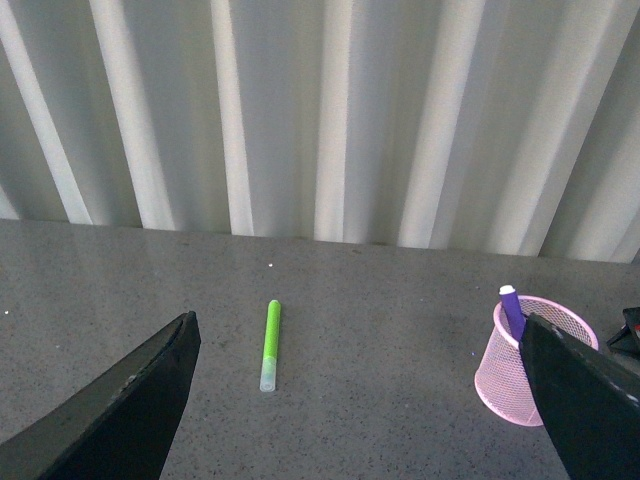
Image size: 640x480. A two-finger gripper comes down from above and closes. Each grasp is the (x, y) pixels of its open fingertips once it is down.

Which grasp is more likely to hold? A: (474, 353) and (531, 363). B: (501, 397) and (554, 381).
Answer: A

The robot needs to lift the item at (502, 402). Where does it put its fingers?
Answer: [[477, 337], [544, 330]]

